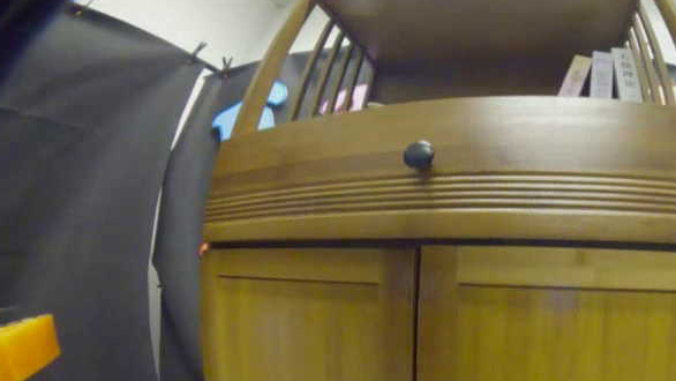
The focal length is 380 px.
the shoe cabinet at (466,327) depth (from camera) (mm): 244
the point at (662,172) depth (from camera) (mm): 208
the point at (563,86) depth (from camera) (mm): 536
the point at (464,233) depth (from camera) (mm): 265
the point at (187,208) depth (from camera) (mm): 997
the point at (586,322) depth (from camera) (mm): 199
